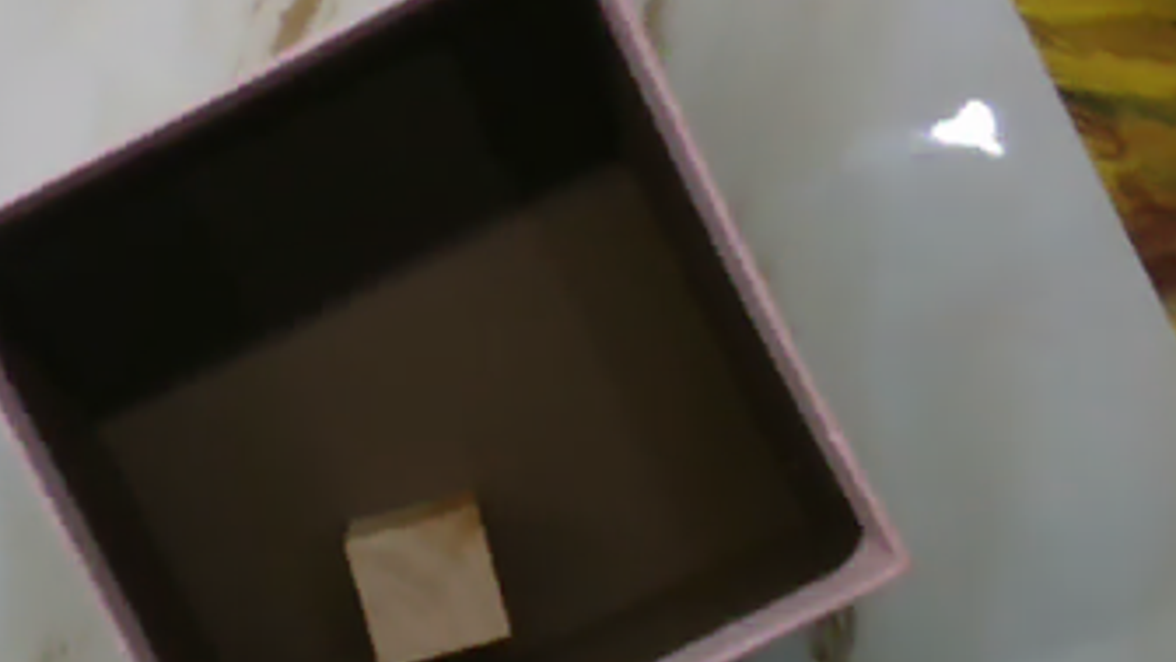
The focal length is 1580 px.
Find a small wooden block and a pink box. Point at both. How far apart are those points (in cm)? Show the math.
Small wooden block: pixel (418, 551), depth ≈ 34.4 cm
Pink box: pixel (386, 295), depth ≈ 37.1 cm
Difference across the image ≈ 5.8 cm
Depth difference = 37.1 − 34.4 = 2.7 cm
Total distance = √(difference across the image² + depth difference²) = √(5.8² + 2.7²) = 6.4 cm
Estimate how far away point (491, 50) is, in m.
0.366
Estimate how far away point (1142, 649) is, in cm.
38.0
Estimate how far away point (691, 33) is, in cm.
37.1
